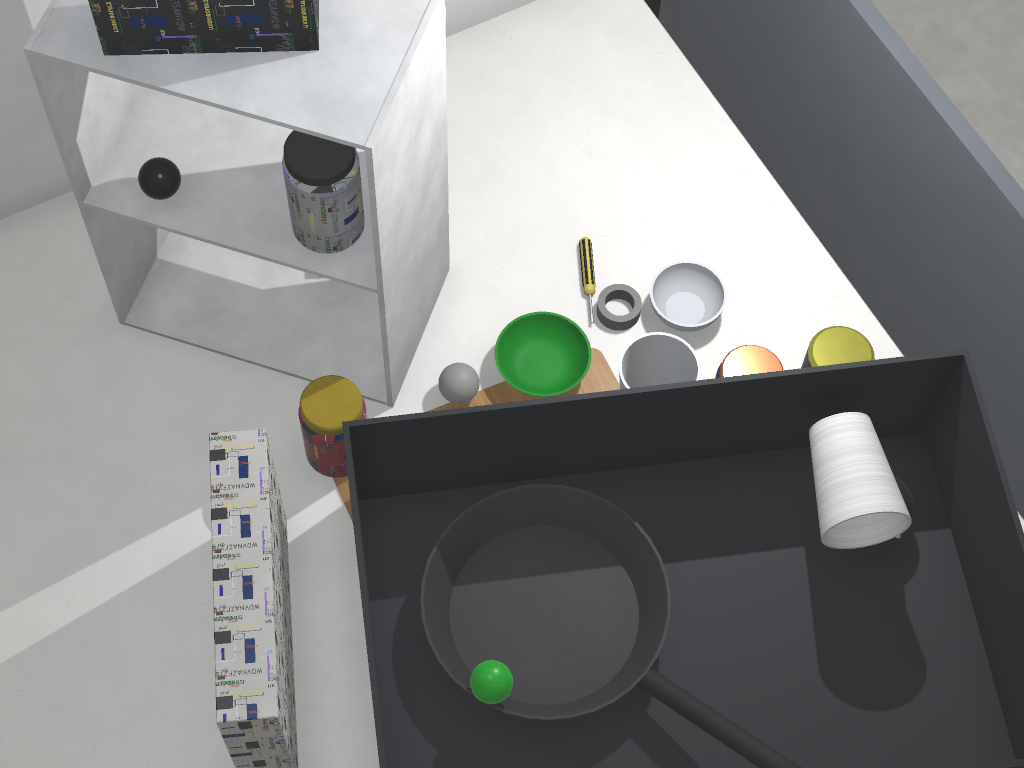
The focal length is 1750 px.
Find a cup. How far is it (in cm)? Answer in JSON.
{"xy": [854, 484], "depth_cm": 162.9}
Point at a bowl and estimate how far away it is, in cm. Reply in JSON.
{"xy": [543, 354], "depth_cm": 185.2}
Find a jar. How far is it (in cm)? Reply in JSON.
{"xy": [323, 192], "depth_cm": 154.4}
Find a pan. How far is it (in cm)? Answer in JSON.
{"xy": [560, 609], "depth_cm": 171.5}
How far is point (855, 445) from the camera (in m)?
1.652
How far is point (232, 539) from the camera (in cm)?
152.8
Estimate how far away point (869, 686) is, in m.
1.689
